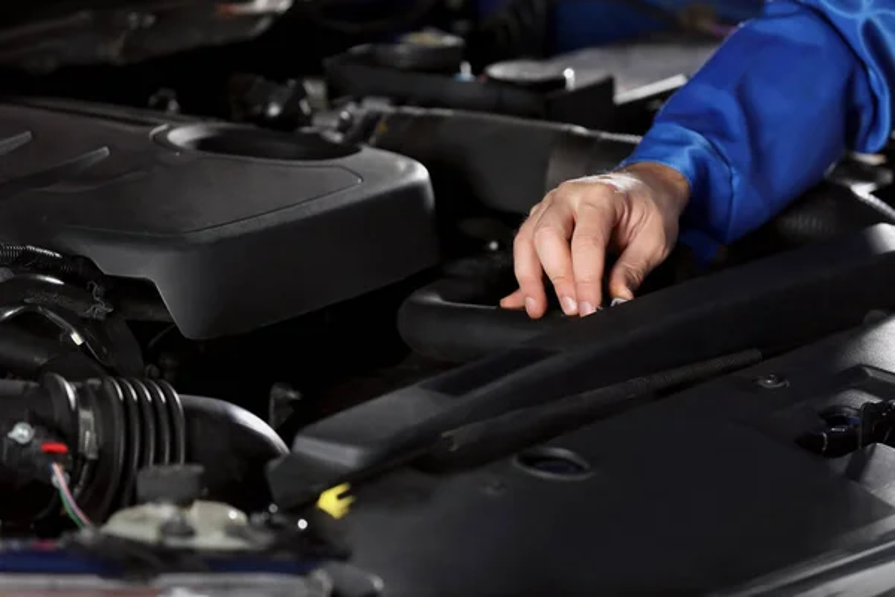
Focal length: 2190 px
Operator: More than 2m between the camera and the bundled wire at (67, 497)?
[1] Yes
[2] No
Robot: [2] No
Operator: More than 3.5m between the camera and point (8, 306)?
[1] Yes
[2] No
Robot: [2] No
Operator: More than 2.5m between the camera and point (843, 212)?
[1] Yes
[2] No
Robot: [2] No
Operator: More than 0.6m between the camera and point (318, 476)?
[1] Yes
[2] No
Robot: [1] Yes
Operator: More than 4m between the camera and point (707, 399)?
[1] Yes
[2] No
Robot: [2] No
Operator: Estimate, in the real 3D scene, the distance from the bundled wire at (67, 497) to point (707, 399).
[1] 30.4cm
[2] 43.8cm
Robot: [2] 43.8cm
